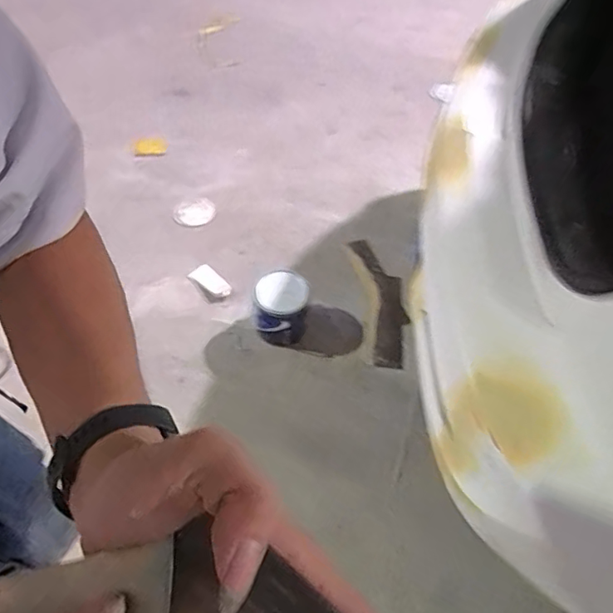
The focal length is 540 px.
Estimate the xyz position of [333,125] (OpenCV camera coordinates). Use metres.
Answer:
(0.094, -0.632, 1.892)

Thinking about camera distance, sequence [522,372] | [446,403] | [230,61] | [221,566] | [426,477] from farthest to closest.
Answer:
[230,61] > [426,477] > [446,403] > [522,372] > [221,566]

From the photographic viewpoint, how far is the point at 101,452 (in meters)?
0.233

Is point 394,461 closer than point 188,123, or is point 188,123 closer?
point 394,461

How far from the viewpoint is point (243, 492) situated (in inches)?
7.56

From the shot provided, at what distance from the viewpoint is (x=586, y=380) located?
0.664 metres

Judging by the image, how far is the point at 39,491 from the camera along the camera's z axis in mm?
661

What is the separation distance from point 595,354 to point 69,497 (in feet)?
2.026

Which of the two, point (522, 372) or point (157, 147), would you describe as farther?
point (157, 147)

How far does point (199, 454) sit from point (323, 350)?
1.279m

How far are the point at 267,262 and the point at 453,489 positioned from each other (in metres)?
0.923

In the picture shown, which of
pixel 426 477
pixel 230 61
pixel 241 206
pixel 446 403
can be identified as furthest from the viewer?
pixel 230 61

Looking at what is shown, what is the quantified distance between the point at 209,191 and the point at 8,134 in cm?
142.8

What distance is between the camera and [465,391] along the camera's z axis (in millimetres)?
835

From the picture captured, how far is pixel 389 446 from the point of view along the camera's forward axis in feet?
4.370

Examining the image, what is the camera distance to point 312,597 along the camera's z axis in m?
0.205

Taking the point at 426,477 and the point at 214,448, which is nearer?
the point at 214,448

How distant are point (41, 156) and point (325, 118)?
5.647 feet

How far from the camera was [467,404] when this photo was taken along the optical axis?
80.1cm

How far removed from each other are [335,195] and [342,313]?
0.432m

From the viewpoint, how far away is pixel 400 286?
5.152ft

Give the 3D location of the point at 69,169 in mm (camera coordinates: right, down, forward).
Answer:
(-146, -85, 333)

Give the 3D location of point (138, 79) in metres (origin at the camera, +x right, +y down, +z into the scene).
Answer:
(-0.555, -0.750, 1.783)
